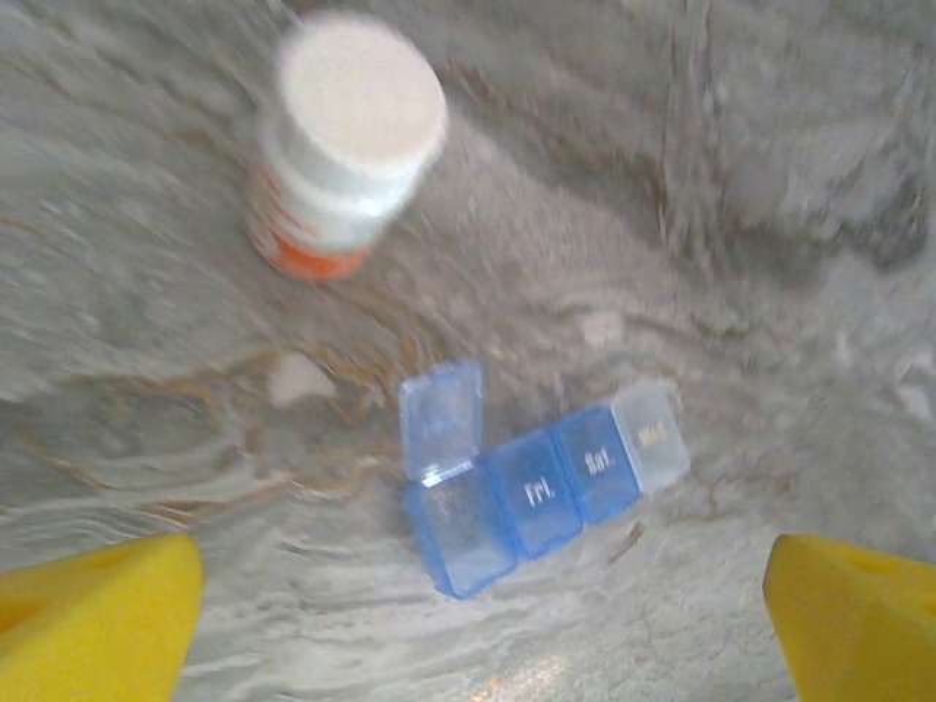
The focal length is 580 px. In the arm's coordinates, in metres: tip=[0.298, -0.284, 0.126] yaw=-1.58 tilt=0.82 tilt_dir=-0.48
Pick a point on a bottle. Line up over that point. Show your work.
Bottle: pixel (344, 139)
Going straight down, the gripper lands at: (336, 535)
Offset right in the image ≈ -0.021 m
Offset up in the image ≈ 0.090 m
Image right, in the arm's axes = (cos(yaw), sin(yaw)) = (cos(-1.58), sin(-1.58)) = (-0.009, -1.000)
Image up, in the arm's axes = (-sin(yaw), cos(yaw)) = (1.000, -0.009)
Move = offset right * image right + offset up * image up = -0.021 * (-0.009, -1.000) + 0.090 * (1.000, -0.009) = (0.090, 0.020) m
Target = tip + move = (0.298, -0.284) + (0.090, 0.020) = (0.388, -0.264) m
Distance to move = sqrt(0.090^2 + 0.020^2) = 0.092 m
Lined up already (within 0.02 m)? 0.092 >= 0.02, so no
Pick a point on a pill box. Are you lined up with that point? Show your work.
Pill box: pixel (541, 476)
Going straight down, the gripper lands at: (336, 535)
Offset right in the image ≈ 0.067 m
Offset up in the image ≈ 0.020 m
Image right, in the arm's axes = (cos(yaw), sin(yaw)) = (cos(-1.58), sin(-1.58)) = (-0.009, -1.000)
Image up, in the arm's axes = (-sin(yaw), cos(yaw)) = (1.000, -0.009)
Move = offset right * image right + offset up * image up = 0.067 * (-0.009, -1.000) + 0.020 * (1.000, -0.009) = (0.019, -0.067) m
Target = tip + move = (0.298, -0.284) + (0.019, -0.067) = (0.317, -0.351) m
Distance to move = sqrt(0.019^2 + (-0.067)^2) = 0.070 m
Lined up (within 0.02 m)? 0.070 >= 0.02, so no
